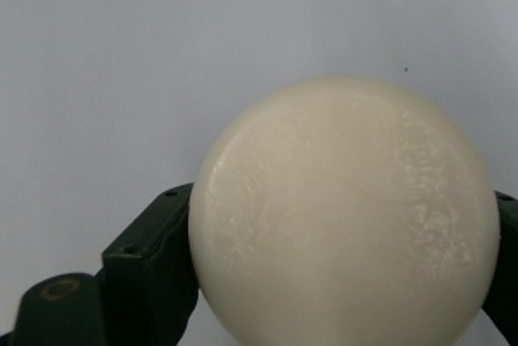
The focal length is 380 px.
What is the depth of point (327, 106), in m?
0.075
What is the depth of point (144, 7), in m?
0.129
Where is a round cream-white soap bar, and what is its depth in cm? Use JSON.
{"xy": [344, 215], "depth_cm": 7.1}
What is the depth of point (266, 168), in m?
0.074
